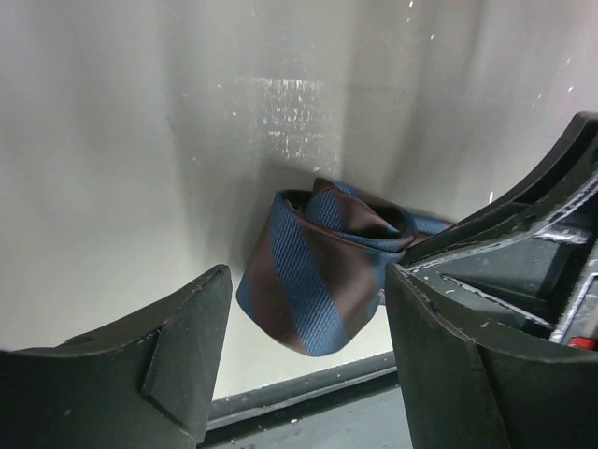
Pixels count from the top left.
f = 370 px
**Question:** Find the depth of the spot at x=378, y=44.
[1] 179 mm
[2] 290 mm
**Answer:** [1] 179 mm

**Question:** At what distance from the camera does the spot at x=306, y=289 appear?
[1] 454 mm
[2] 322 mm
[3] 162 mm
[4] 229 mm
**Answer:** [3] 162 mm

**Question:** Find which of the spot at x=291, y=192 and the spot at x=117, y=410 lies farther from the camera.
[1] the spot at x=291, y=192
[2] the spot at x=117, y=410
**Answer:** [1] the spot at x=291, y=192

**Question:** Ranking the spot at x=185, y=161 and the spot at x=510, y=136 by distance from the camera, which comes out farther?
[1] the spot at x=510, y=136
[2] the spot at x=185, y=161
**Answer:** [1] the spot at x=510, y=136

**Question:** What distance is the spot at x=347, y=293 from the camera at?
[1] 90 mm
[2] 164 mm
**Answer:** [2] 164 mm

**Question:** I need the actual distance from the spot at x=347, y=293 to the spot at x=510, y=136, not the on-screen one.
[1] 168 mm
[2] 114 mm
[3] 77 mm
**Answer:** [1] 168 mm

